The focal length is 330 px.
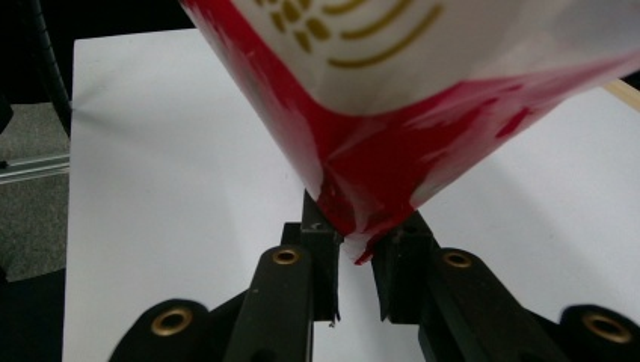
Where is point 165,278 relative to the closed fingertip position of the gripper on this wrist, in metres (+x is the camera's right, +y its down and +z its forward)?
(-0.094, 0.045, 0.068)

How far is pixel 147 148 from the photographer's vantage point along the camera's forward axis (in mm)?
239

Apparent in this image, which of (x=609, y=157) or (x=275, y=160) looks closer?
(x=275, y=160)

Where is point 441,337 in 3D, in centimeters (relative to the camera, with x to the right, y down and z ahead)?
(2.6, 3.2, 6.8)

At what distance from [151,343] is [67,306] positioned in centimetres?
15.9

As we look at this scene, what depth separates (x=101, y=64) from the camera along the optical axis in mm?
299

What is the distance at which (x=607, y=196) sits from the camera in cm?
24.0

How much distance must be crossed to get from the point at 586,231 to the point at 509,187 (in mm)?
54

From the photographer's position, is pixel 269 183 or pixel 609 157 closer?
pixel 269 183

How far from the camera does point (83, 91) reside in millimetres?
273

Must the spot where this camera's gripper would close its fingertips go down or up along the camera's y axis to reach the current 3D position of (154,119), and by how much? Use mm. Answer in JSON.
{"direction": "up", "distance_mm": 57}

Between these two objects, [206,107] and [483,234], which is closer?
[483,234]

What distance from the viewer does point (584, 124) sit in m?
0.293

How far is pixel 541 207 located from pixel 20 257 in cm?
118.4

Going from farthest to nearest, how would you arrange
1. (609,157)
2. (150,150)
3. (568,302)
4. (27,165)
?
(27,165) → (609,157) → (150,150) → (568,302)

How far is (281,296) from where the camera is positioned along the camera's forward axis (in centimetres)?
6.1

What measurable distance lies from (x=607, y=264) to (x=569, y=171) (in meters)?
0.080

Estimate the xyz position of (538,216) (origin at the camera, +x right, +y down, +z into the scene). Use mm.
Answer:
(152, 24, 225)

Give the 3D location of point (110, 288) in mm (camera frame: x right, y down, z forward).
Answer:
(-112, 58, 175)

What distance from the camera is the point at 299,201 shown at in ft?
0.718

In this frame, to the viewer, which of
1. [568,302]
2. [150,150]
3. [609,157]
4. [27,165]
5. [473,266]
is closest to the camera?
[473,266]

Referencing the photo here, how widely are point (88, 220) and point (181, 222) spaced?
0.056 m

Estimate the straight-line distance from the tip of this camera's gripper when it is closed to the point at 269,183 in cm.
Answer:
12.2

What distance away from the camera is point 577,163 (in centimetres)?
26.1

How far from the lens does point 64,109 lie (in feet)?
0.804

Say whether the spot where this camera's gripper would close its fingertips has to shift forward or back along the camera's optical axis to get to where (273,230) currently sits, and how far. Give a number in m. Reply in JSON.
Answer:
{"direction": "forward", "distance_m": 0.092}

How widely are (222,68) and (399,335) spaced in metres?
0.267
